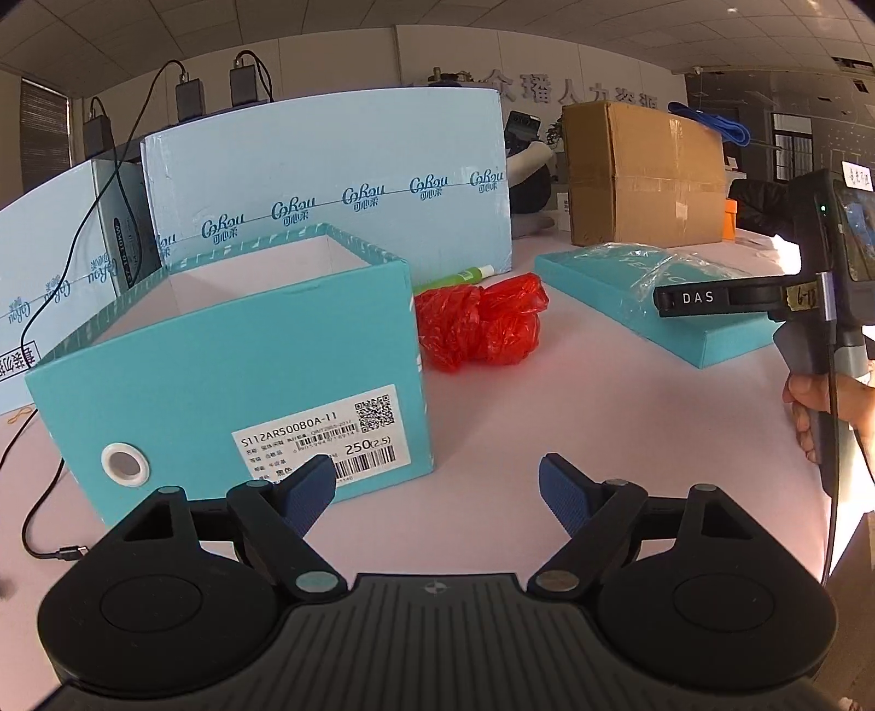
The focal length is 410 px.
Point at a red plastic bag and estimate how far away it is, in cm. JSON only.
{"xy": [466, 322], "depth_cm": 29.7}
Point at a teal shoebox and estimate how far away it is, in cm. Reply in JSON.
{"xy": [250, 359], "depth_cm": 15.9}
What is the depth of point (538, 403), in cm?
26.6
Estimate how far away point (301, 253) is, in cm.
40.7
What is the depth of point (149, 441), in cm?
15.4
